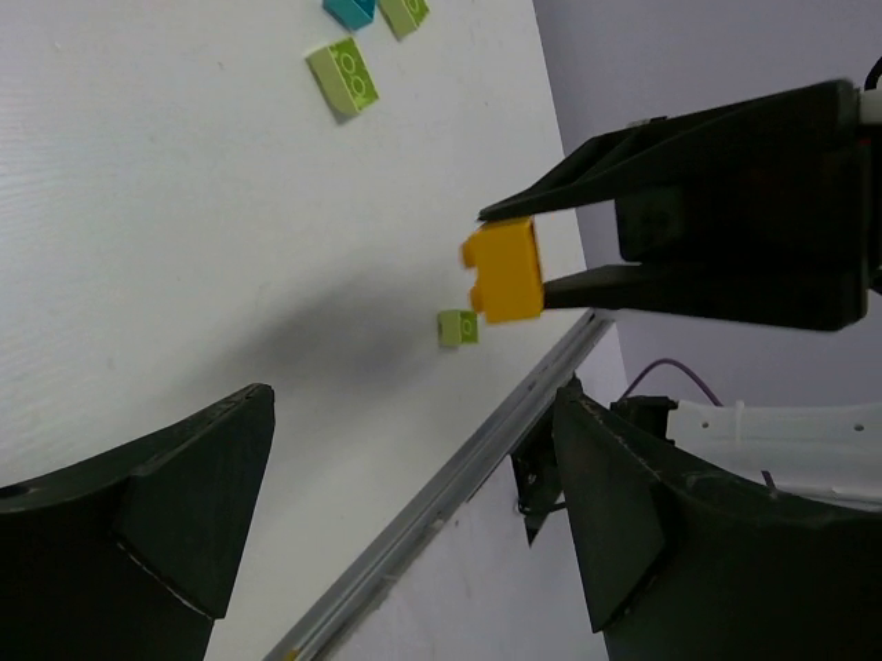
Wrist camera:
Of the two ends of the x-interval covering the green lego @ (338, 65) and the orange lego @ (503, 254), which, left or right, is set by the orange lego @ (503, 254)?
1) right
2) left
1)

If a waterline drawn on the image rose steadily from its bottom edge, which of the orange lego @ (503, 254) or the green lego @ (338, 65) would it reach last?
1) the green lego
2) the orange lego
1)

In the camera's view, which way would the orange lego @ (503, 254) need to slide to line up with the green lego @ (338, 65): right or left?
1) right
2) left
2)

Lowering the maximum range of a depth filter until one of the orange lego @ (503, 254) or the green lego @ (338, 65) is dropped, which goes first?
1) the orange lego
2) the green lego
2)

